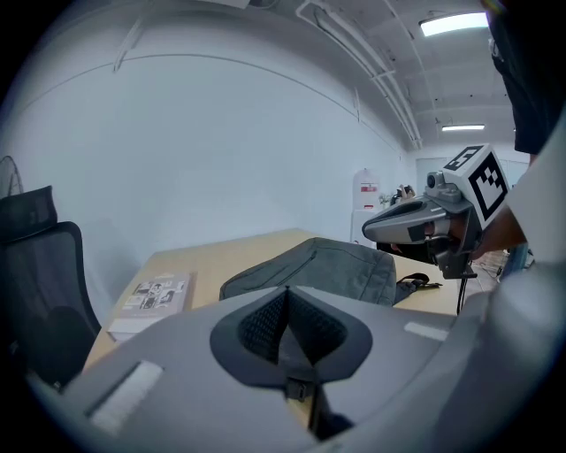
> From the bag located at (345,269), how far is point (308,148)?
~100.6 centimetres.
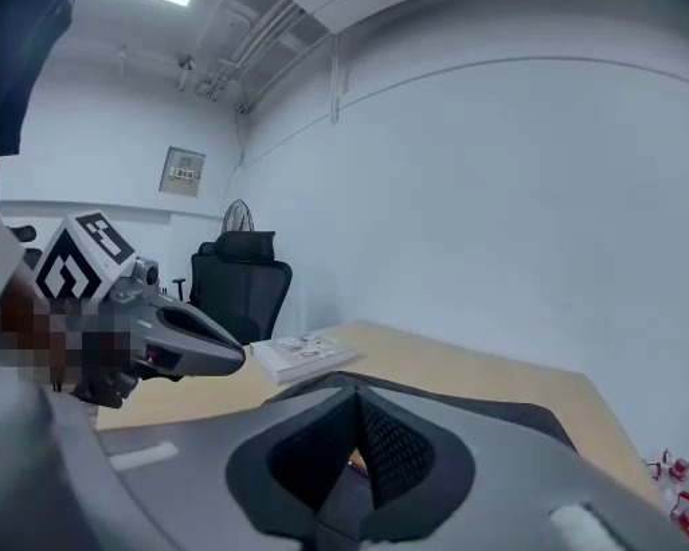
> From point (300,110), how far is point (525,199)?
~183.4 centimetres.
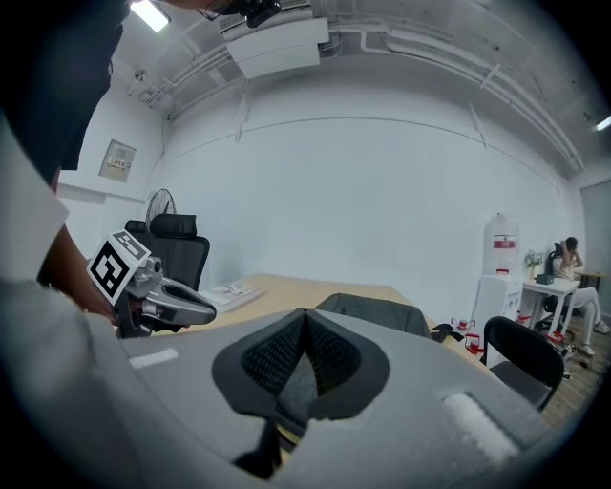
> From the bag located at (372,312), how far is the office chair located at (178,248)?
~110.0 centimetres.
